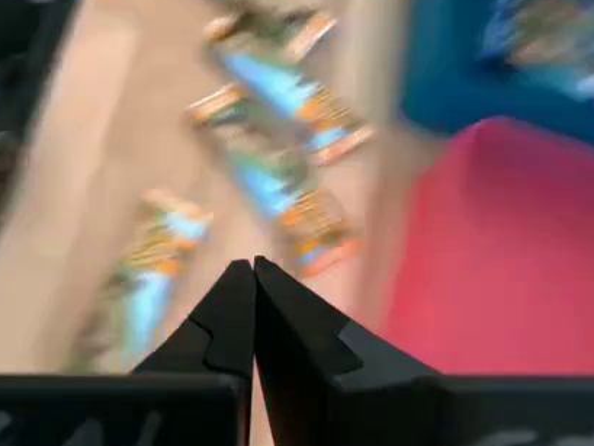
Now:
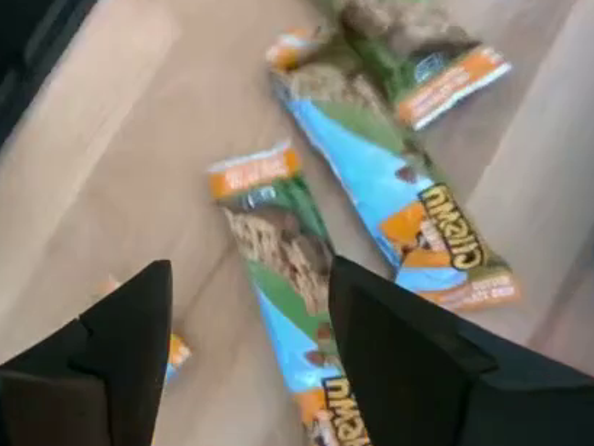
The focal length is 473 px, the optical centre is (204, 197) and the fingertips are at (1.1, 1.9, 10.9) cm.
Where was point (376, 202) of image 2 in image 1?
[290, 102]
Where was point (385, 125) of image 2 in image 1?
[283, 60]
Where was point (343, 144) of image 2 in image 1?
[264, 75]
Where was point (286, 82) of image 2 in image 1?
[223, 45]
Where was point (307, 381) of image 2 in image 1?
[282, 206]
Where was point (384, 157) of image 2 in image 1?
[288, 78]
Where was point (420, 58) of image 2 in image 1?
[290, 23]
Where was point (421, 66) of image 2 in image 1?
[292, 26]
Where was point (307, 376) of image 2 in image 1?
[282, 204]
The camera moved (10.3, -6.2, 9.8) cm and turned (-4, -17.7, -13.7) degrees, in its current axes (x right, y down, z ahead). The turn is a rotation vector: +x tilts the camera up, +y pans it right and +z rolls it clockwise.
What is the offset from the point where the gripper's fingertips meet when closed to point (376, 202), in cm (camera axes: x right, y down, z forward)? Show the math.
Match in image 1: (290, 102)
Lens distortion: small
Corrected for the turn = (290, 102) rotated by (4, 17.7, 13.7) degrees = (486, 99)
Parallax in x = 486 - 376 = 110 px
Pixels from centre = 486 - 204 = 282 px
Depth = (focal length · move right - pixels from centre · move ahead) / parallax = (473 · 10.3 - 282 · 9.8) / 110 = (4871.9 - 2763.6) / 110 = 2108.3 / 110 = 19.2 cm
Right of the camera = (x - centre x) · depth / focal length = (376 - 204) · 19.2 / 473 = 7.0 cm
Down from the camera = (y - centre y) · depth / focal length = (202 - 197) · 19.2 / 473 = 0.2 cm
Offset = (right, down, depth) - fingertips = (7.0, 0.2, 19.2) - (1.1, 1.9, 10.9) = (5.9, -1.7, 8.3) cm
Would closing now pinch that exact spot? no
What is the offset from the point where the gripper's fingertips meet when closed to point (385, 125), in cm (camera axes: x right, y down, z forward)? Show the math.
Match in image 1: (283, 60)
Lens distortion: small
Corrected for the turn = (283, 60) rotated by (4, 17.7, 13.7) degrees = (491, 50)
Parallax in x = 491 - 385 = 106 px
Pixels from centre = 491 - 204 = 287 px
Depth = (focal length · move right - pixels from centre · move ahead) / parallax = (473 · 10.3 - 287 · 9.8) / 106 = (4871.9 - 2812.6) / 106 = 2059.3 / 106 = 19.4 cm
Right of the camera = (x - centre x) · depth / focal length = (385 - 204) · 19.4 / 473 = 7.4 cm
Down from the camera = (y - centre y) · depth / focal length = (125 - 197) · 19.4 / 473 = -3.0 cm
Offset = (right, down, depth) - fingertips = (7.4, -3.0, 19.4) - (1.1, 1.9, 10.9) = (6.3, -4.9, 8.5) cm
Would closing now pinch that exact spot? no
